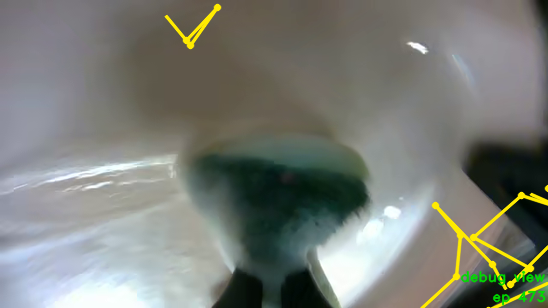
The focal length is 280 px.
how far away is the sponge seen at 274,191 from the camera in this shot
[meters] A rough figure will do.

0.09 m

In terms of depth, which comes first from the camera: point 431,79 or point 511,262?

point 431,79

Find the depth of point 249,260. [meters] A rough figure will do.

0.08 m

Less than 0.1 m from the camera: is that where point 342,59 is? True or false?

true

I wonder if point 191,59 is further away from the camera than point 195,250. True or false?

false

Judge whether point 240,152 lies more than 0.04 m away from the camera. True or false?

true

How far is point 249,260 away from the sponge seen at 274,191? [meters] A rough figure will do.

0.02 m

